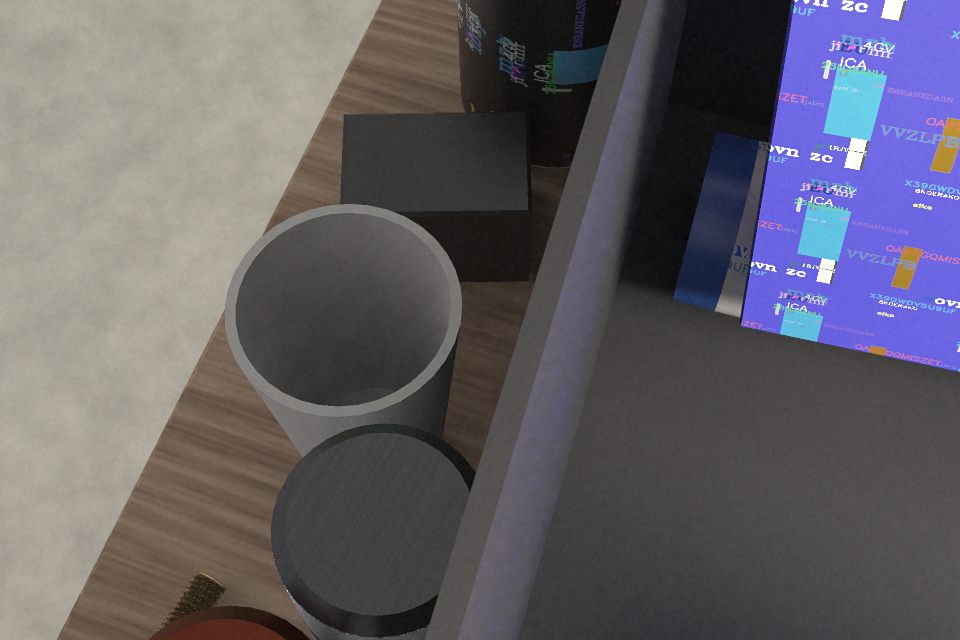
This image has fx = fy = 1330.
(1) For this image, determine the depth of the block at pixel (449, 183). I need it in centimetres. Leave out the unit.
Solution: 45.5
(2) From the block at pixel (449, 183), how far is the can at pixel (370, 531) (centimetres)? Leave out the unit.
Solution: 17.0
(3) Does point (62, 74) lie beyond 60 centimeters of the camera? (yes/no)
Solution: yes
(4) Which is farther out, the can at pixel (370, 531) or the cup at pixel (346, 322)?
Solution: cup
